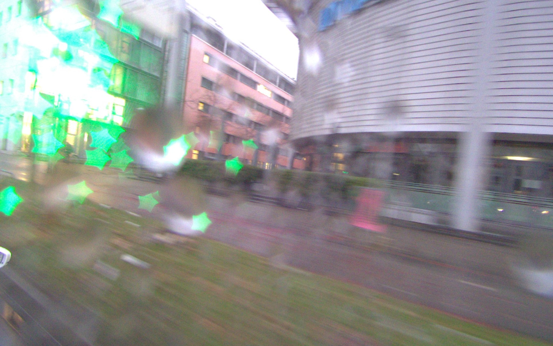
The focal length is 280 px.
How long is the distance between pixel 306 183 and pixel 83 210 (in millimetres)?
7839

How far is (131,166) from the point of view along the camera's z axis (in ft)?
97.0

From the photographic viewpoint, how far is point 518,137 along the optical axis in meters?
10.7

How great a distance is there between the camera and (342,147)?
650 inches

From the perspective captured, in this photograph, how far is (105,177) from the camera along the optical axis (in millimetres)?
16490

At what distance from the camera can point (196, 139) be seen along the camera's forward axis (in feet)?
138

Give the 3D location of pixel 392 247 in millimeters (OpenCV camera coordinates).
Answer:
(2600, 1451, 6452)

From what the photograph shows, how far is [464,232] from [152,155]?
3530 cm

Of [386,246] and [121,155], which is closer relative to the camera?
[386,246]

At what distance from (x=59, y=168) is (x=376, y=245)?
6.15 meters

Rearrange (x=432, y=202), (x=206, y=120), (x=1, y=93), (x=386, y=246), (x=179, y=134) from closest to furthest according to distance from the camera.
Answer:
(x=386, y=246)
(x=432, y=202)
(x=1, y=93)
(x=179, y=134)
(x=206, y=120)

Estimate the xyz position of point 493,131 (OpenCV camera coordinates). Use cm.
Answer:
(801, -177, 1057)

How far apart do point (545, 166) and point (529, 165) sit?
0.47m

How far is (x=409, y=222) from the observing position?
996cm

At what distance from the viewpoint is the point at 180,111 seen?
3934 centimetres

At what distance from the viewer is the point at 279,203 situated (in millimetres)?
12161

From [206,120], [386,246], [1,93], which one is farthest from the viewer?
[206,120]

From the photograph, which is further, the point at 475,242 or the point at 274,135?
the point at 274,135

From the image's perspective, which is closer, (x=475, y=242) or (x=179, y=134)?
(x=475, y=242)

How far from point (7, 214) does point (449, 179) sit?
14809 millimetres

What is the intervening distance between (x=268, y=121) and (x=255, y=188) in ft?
138

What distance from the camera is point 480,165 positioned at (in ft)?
30.2

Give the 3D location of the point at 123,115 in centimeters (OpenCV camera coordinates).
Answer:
(-1678, -681, 3098)
